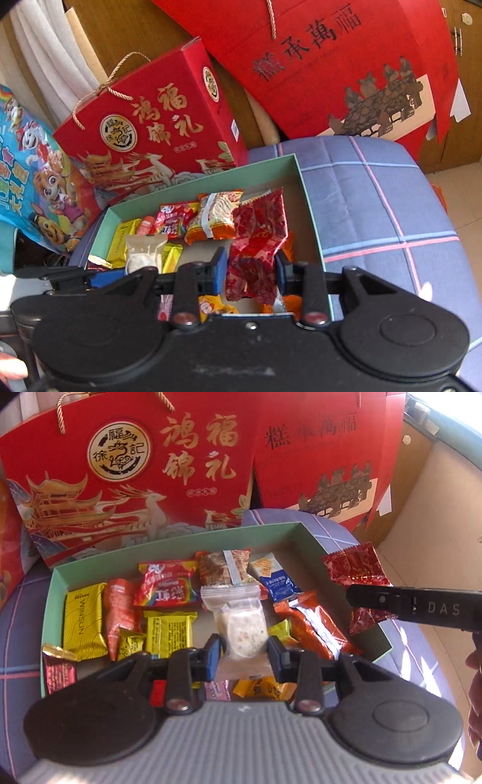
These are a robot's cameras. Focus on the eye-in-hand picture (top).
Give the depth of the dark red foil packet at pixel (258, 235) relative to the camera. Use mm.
Its depth is about 149 millimeters.
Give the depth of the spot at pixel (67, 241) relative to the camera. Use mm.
Its depth is about 455 millimeters.
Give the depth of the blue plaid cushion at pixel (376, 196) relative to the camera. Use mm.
Its depth is about 300 millimeters.
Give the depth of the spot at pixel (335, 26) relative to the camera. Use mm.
Its depth is about 269 millimeters.
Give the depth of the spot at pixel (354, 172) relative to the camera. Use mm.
Its depth is about 343 millimeters.
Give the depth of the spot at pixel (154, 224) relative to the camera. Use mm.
Its depth is about 355 millimeters.
